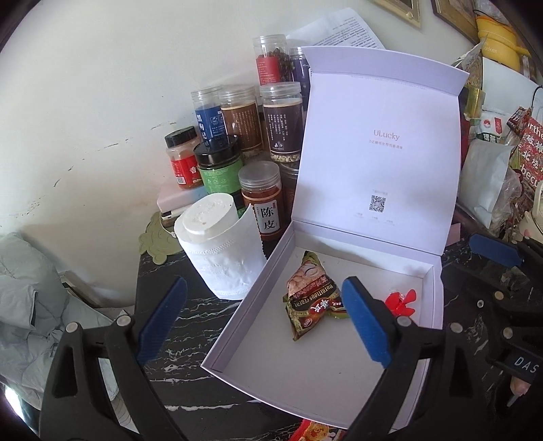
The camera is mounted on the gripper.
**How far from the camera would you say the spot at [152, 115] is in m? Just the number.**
0.323

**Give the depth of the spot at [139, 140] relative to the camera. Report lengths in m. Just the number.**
0.343

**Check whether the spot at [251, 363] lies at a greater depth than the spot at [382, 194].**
No

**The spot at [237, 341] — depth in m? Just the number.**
0.211

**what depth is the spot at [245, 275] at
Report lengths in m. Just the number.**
0.242

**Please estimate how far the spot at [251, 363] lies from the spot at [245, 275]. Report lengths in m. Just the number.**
0.110

